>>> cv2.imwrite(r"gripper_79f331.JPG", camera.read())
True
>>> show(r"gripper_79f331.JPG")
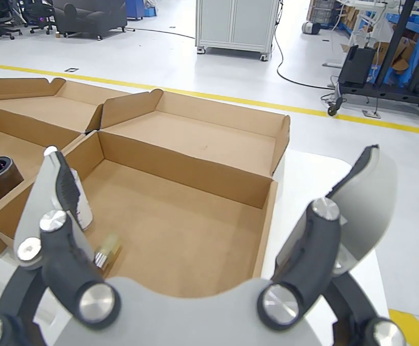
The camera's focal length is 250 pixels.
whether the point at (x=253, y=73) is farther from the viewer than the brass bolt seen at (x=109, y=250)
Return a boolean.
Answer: True
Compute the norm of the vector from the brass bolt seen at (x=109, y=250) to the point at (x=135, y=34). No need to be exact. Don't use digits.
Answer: Four hundred fifteen centimetres
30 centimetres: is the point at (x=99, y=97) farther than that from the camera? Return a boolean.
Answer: True
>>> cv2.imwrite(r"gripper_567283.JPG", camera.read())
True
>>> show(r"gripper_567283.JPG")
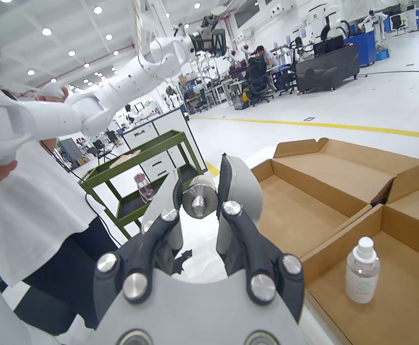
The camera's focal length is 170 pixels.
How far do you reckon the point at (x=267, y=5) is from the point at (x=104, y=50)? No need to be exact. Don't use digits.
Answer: Six hundred thirty centimetres
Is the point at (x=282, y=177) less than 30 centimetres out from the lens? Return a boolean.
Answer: False
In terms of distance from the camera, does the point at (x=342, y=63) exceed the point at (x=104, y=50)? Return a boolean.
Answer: False
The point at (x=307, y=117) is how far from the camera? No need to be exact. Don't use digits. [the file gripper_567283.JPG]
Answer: Two hundred forty-six centimetres
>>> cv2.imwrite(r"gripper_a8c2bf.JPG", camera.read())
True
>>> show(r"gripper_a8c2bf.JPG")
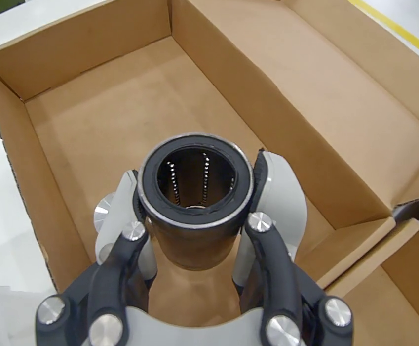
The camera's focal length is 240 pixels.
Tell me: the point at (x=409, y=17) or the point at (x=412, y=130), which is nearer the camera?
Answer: The point at (x=412, y=130)
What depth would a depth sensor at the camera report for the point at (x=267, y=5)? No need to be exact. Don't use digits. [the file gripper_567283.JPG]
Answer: Five hundred ninety centimetres
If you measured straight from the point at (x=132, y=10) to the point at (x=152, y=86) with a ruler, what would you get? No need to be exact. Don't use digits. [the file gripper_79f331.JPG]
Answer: Three hundred twenty-three centimetres
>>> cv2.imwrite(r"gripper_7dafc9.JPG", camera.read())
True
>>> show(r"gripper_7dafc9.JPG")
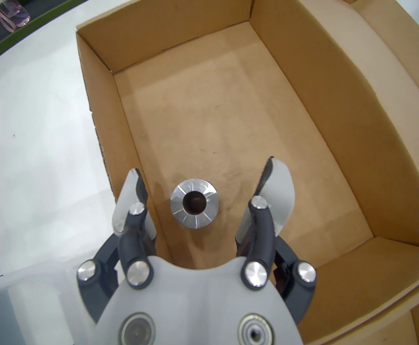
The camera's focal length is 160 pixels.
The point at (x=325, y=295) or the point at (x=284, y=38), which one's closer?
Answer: The point at (x=325, y=295)
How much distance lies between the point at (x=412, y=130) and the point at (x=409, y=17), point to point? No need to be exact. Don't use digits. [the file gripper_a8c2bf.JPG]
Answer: One hundred seventy-five centimetres
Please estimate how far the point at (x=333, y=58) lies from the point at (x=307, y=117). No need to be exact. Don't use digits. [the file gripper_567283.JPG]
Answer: One hundred forty-nine centimetres
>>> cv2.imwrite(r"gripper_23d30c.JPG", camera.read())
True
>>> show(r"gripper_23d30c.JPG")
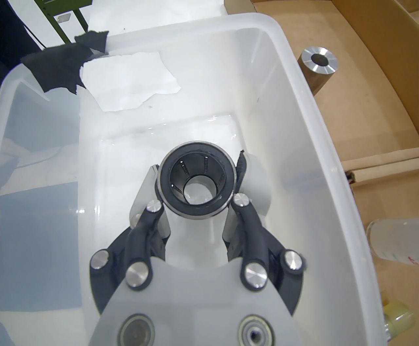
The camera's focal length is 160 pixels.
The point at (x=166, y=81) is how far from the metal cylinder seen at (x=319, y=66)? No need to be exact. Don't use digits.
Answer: Fourteen centimetres
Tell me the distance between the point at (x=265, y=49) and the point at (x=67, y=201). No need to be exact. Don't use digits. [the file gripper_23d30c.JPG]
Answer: Fifty-four centimetres
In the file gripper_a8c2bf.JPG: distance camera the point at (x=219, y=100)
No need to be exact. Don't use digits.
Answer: Twenty-seven centimetres
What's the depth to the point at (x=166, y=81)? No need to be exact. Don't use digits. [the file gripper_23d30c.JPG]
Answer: Thirteen centimetres
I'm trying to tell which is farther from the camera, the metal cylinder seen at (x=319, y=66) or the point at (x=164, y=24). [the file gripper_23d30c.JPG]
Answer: The point at (x=164, y=24)
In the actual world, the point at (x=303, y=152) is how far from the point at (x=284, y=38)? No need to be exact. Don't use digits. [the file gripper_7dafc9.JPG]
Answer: Thirteen centimetres
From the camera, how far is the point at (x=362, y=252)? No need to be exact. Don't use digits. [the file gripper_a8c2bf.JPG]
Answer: Fifteen centimetres
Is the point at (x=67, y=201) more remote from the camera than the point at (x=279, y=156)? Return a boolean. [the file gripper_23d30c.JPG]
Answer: True
